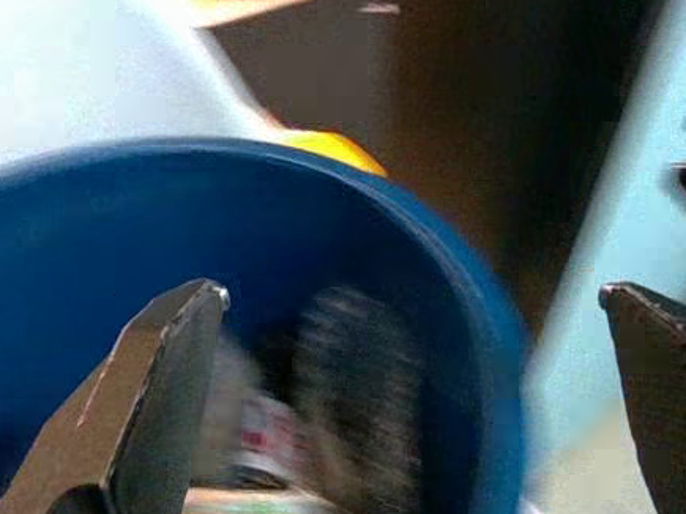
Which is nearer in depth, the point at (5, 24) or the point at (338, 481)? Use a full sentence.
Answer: Between the point at (5, 24) and the point at (338, 481), the lens is nearest to the point at (338, 481).
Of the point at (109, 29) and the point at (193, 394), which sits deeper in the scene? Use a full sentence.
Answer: Between the point at (109, 29) and the point at (193, 394), the more distant from the lens is the point at (109, 29).
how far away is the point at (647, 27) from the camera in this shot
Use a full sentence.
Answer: Along the camera's viewing axis, the point at (647, 27) is 38.1cm out.
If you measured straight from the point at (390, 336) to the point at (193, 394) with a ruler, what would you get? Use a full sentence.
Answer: The straight-line distance between the point at (390, 336) and the point at (193, 394) is 22.5cm.
